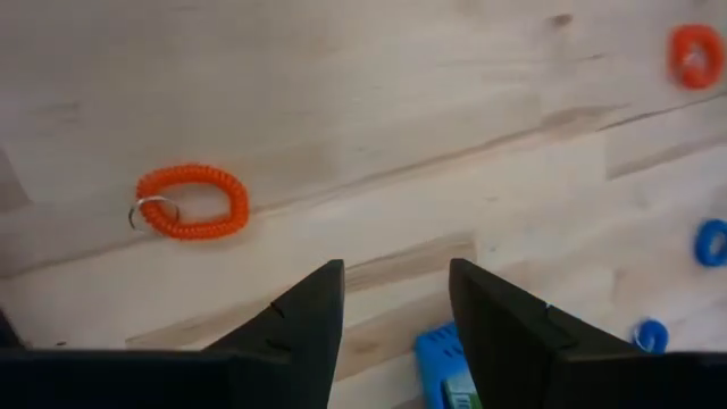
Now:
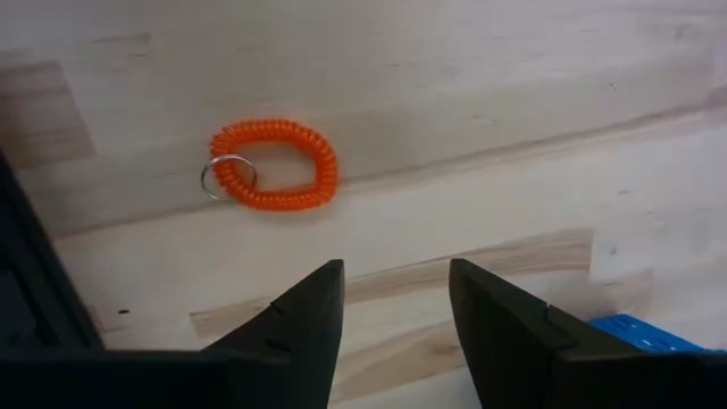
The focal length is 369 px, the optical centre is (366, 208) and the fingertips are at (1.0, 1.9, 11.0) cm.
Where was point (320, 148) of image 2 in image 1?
[231, 184]
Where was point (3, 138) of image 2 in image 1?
out of view
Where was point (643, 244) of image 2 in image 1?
[516, 241]
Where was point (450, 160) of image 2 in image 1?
[344, 185]
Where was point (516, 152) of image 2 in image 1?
[398, 174]
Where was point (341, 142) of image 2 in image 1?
[248, 178]
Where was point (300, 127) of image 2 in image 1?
[212, 169]
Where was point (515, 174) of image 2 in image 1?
[401, 192]
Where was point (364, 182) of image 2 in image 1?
[271, 210]
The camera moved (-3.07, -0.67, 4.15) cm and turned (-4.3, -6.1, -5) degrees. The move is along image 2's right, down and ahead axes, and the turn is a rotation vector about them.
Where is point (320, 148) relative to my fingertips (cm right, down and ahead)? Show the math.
Match in image 1: (231, 184)
Lens distortion: small
With the camera's turn undone = (231, 184) rotated by (4.3, 6.1, 5) degrees = (277, 147)
Shift in x = 277 − 320 = -43 px
Pixels from centre = 277 − 366 = -89 px
Depth = (focal length × move right − pixels from centre × move ahead) ÷ shift = (369 × (-3.07) − (-89) × 4.15) ÷ (-43) = (-1132.83 − (-369.35)) ÷ (-43) = -763.48 ÷ (-43) = 17.8 cm
Right of the camera = (x − centre x) × depth ÷ focal length = (320 − 366) × 17.8 ÷ 369 = -2.2 cm
Down from the camera = (y − centre y) × depth ÷ focal length = (148 − 208) × 17.8 ÷ 369 = -2.9 cm
Offset = (right, down, depth) − fingertips = (-2.2, -2.9, 17.8) − (1.0, 1.9, 11.0) = (-3.2, -4.8, 6.8) cm
Would closing now pinch that exact spot? no
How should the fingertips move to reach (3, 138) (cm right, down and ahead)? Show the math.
Match in image 1: out of view, so can't triangulate
Estimated depth ≈ 15.1 cm
Right of the camera = (x − centre x) × depth ÷ focal length = (3 − 366) × 15.1 ÷ 369 = -14.9 cm
Down from the camera = (y − centre y) × depth ÷ focal length = (138 − 208) × 15.1 ÷ 369 = -2.9 cm
Offset = (right, down, depth) − fingertips = (-14.9, -2.9, 15.1) − (1.0, 1.9, 11.0) = (-15.9, -4.8, 4.1) cm
Would closing now pinch that exact spot? no
